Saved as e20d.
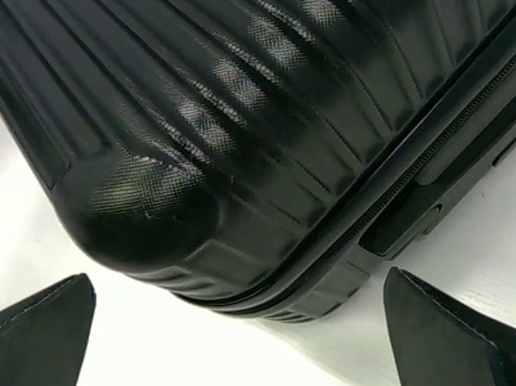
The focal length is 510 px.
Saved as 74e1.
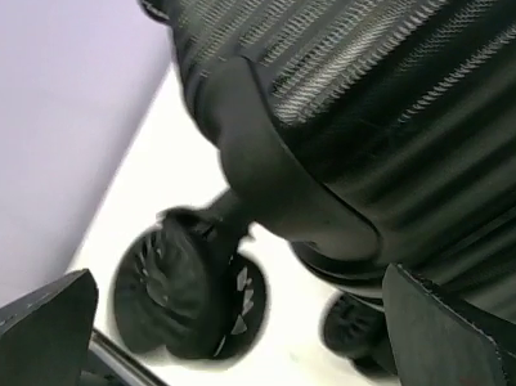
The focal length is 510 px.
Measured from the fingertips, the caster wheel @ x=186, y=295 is 0.070 m away.
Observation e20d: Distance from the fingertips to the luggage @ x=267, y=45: 0.083 m.
